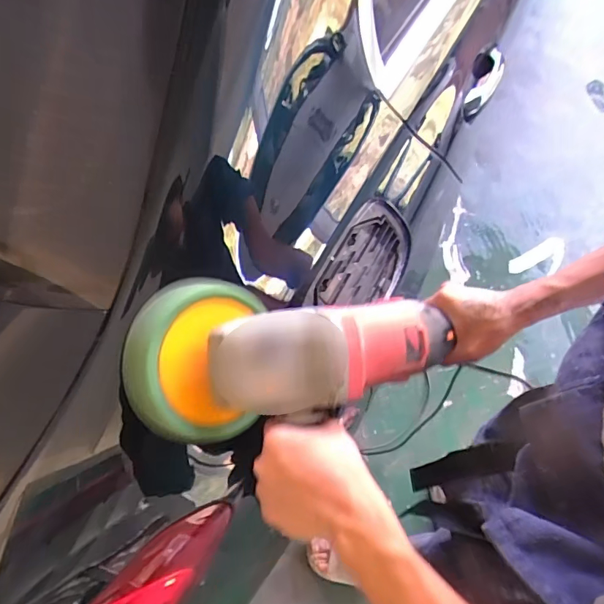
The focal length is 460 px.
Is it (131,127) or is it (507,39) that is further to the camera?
(507,39)

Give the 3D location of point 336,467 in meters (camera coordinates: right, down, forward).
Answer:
(0.027, 0.131, 0.367)

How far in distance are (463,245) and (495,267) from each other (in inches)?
5.50

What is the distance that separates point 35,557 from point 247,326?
1.884ft

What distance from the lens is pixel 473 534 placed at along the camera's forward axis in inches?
17.99

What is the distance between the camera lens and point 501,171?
1.858 meters

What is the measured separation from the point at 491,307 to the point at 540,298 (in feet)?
0.158

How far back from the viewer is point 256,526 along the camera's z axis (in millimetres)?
570

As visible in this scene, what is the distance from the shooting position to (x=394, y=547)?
333mm

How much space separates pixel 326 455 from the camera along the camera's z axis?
0.375 m

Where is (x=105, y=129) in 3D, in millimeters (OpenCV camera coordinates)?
(-185, -163, 436)

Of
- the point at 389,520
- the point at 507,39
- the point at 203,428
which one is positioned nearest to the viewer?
the point at 389,520

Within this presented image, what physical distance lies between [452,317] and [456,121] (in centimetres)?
48.5

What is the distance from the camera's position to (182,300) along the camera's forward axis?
1.414 feet

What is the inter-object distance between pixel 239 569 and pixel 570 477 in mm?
481

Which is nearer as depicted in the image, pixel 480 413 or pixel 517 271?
pixel 480 413

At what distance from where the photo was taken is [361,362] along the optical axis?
1.325 ft

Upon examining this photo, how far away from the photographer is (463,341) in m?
0.502

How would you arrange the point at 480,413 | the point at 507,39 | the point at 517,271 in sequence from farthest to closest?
the point at 517,271, the point at 480,413, the point at 507,39

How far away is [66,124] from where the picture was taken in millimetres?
440

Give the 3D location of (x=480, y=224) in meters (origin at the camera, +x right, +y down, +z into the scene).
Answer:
(0.674, -0.294, 1.747)

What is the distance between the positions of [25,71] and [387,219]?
1163 mm

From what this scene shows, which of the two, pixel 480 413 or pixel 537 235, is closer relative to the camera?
pixel 480 413
